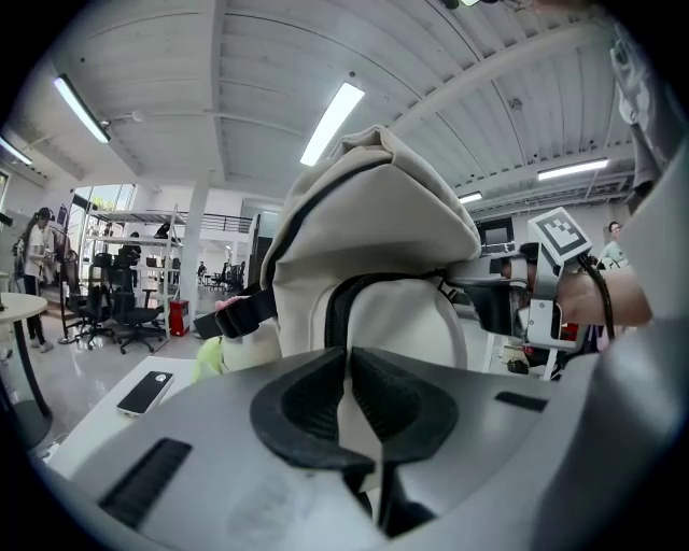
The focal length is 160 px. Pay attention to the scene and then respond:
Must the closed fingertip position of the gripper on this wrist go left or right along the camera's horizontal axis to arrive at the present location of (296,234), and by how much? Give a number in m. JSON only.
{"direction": "left", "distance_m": 0.045}

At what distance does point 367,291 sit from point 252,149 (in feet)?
9.802

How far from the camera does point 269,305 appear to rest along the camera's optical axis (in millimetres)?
135

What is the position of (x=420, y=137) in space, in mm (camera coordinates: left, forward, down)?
(-987, 1685, -1761)

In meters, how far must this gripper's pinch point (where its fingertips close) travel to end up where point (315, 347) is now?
0.032

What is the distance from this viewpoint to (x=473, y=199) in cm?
221.7

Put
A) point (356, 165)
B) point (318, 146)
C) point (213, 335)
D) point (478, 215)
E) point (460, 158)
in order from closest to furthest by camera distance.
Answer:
point (356, 165) → point (213, 335) → point (318, 146) → point (460, 158) → point (478, 215)

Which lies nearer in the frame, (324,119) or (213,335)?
(213,335)

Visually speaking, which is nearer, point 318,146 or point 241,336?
point 241,336

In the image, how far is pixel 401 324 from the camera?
5.37 inches

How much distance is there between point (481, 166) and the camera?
1.933 meters

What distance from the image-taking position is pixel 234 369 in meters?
0.117

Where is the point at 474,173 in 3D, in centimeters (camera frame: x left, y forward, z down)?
(-225.7, 216.7, -169.5)

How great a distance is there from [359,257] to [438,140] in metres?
2.633

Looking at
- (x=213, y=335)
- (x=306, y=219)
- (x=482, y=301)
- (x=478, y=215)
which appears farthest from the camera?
(x=478, y=215)

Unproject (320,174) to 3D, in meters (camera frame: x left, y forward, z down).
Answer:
(0.021, 0.121, -0.078)

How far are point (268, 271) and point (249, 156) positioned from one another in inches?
121.64

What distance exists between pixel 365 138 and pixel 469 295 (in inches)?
8.82

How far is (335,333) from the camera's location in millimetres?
114

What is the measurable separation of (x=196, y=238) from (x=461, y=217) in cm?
340.7

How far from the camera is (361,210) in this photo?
0.119 m

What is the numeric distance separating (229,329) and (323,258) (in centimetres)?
10.6

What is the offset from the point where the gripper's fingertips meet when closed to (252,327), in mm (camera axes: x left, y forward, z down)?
(91, 18, -2)

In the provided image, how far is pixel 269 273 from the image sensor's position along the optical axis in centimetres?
14.0

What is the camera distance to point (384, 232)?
0.128 metres

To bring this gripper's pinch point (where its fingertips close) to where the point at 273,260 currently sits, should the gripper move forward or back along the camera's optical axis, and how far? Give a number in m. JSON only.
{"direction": "forward", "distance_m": 0.024}
